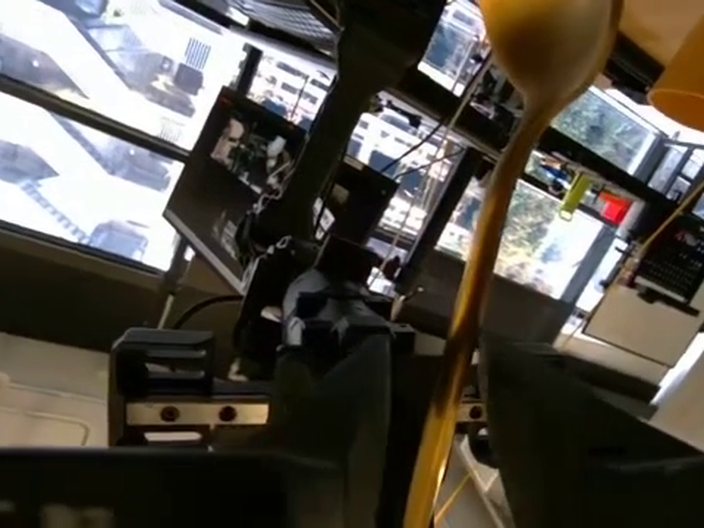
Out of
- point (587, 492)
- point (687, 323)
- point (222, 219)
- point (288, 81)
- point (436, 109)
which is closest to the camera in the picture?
point (587, 492)

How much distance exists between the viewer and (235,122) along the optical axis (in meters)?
1.126

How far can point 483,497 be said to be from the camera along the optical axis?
3.505 m

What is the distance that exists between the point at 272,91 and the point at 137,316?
1818 mm

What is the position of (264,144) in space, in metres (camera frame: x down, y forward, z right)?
(-0.261, 1.055, -0.188)

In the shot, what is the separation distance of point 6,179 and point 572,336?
14.317ft

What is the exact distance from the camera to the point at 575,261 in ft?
13.153

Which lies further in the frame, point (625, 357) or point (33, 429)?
point (625, 357)

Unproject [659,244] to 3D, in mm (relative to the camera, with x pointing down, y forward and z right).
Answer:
(-92, 2068, 1411)

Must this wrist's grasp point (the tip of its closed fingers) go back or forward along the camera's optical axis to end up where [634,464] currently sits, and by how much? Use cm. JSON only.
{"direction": "back", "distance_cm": 6.0}

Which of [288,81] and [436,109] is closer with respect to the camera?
[436,109]

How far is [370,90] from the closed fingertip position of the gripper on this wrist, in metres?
0.436

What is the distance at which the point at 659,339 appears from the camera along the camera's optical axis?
3.994 meters

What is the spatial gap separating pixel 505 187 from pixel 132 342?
15.5cm

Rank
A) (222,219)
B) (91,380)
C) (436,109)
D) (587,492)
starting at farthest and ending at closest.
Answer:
(91,380)
(222,219)
(436,109)
(587,492)

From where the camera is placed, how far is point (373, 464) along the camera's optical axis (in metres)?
0.075

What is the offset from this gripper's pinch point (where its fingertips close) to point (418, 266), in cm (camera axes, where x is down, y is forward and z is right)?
(-1.5, 105.8, 14.8)

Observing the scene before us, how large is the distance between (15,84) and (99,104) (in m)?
0.432

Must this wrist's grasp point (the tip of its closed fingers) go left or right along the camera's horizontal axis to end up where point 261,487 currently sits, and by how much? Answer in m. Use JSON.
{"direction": "left", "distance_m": 0.025}

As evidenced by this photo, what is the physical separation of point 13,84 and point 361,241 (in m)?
3.008

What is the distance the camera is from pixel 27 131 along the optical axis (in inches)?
116.44

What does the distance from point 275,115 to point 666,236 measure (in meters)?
1.910

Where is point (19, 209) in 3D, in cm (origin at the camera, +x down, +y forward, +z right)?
(-34.2, 308.6, -205.6)

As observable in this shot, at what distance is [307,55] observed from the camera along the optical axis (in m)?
0.947

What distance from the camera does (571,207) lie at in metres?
2.281

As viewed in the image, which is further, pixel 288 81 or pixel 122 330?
pixel 122 330

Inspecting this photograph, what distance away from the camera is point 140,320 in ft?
11.055
